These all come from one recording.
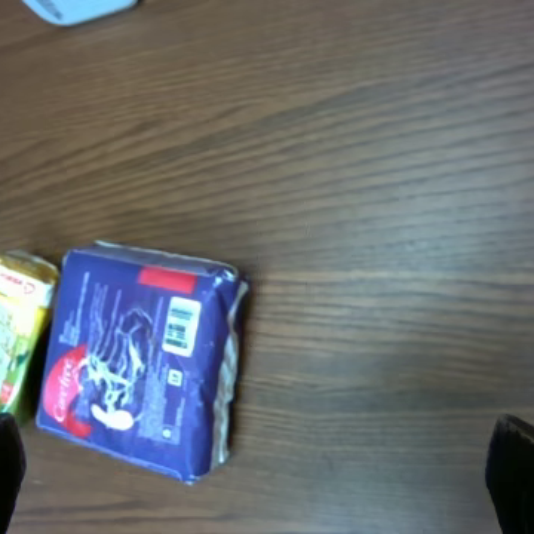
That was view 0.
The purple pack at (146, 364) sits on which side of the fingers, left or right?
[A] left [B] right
[A] left
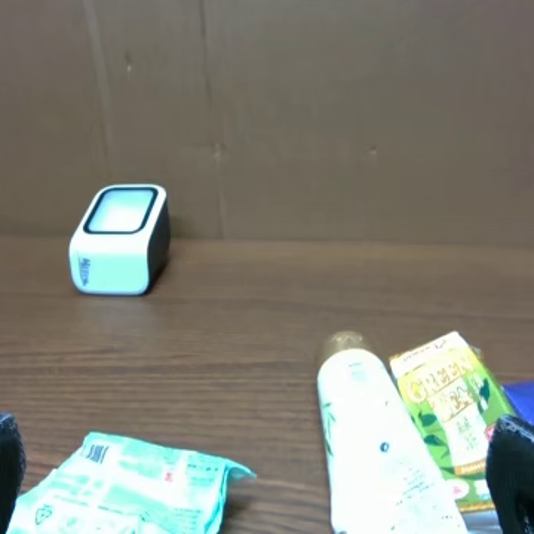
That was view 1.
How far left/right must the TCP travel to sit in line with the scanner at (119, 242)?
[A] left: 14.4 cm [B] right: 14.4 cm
[A] left: 14.4 cm
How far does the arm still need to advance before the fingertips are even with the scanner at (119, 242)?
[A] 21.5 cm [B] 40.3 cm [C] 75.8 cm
[B] 40.3 cm
